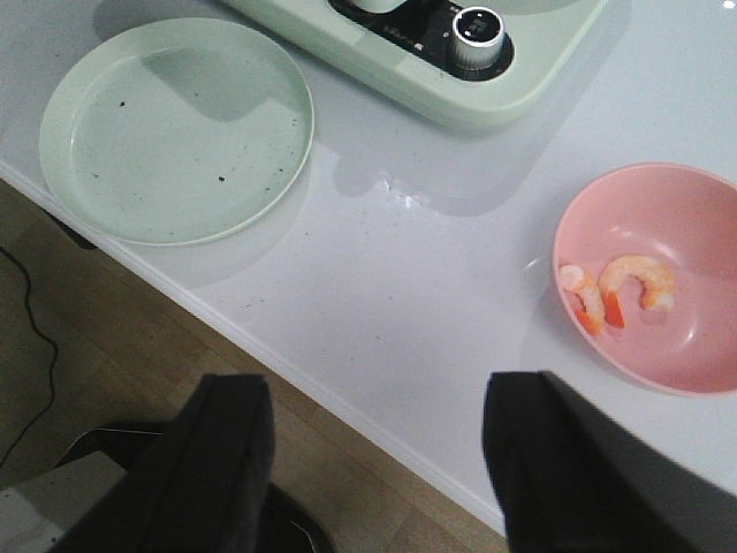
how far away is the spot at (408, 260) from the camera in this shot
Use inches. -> 14.8
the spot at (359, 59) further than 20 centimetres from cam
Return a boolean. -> true
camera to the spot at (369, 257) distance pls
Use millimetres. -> 378
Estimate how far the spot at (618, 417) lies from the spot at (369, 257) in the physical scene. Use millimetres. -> 181
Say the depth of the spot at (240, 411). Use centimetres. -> 9.8
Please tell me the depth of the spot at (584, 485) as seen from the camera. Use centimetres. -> 8.2
